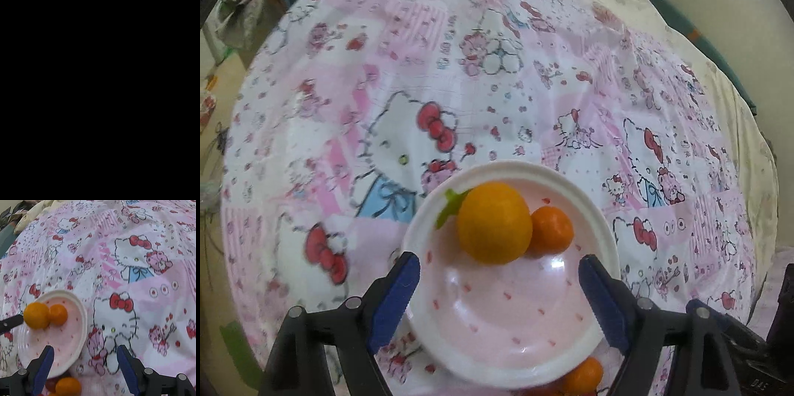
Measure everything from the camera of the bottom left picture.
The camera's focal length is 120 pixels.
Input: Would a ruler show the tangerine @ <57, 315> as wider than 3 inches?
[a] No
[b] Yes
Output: a
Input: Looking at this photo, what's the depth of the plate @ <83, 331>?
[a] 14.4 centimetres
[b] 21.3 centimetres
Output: b
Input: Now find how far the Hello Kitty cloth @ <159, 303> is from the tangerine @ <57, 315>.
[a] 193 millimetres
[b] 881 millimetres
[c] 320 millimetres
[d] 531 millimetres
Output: a
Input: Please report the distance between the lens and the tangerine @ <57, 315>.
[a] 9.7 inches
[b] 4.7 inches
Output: a
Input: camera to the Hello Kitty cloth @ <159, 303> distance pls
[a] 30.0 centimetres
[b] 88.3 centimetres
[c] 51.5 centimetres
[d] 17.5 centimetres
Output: d
